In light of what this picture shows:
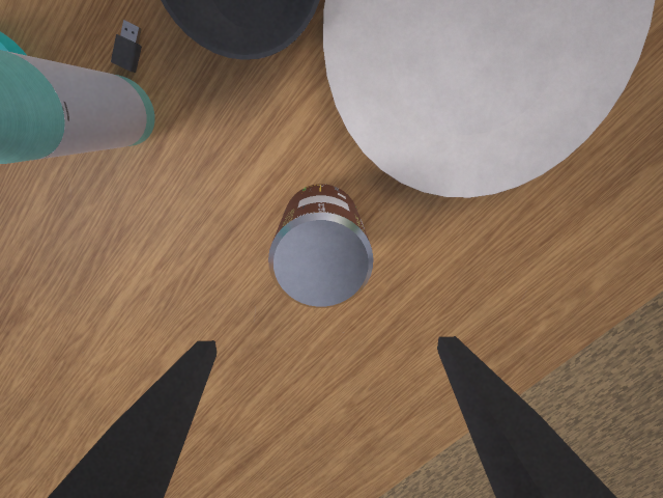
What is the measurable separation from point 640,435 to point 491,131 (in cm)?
247.9

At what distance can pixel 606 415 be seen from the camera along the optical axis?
1757 mm

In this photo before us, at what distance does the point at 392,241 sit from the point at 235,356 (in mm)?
229

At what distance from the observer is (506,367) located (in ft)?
1.330

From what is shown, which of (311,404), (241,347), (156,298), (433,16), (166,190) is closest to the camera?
(433,16)

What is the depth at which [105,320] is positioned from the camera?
14.35 inches

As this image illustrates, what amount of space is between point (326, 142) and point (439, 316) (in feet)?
0.757

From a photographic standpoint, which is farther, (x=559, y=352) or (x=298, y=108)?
(x=559, y=352)

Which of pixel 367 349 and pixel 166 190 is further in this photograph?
pixel 367 349

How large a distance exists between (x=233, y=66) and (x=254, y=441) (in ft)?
1.466

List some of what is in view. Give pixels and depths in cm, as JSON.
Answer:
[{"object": "plate", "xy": [478, 83], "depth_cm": 28.2}, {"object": "USB stick", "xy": [127, 47], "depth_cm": 26.0}, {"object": "can", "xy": [320, 249], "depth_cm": 22.2}, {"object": "bottle", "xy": [66, 110], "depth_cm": 18.9}]

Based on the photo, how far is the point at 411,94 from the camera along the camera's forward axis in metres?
0.284

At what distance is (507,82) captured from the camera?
0.927 ft

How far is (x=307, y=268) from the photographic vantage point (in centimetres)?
22.6

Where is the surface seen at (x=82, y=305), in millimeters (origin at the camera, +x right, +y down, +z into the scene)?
(-273, 62, 357)

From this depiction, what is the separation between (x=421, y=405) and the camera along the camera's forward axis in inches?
16.72

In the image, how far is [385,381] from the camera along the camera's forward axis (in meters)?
0.408

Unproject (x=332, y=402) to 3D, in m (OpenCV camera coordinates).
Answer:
(0.001, 0.196, 0.419)
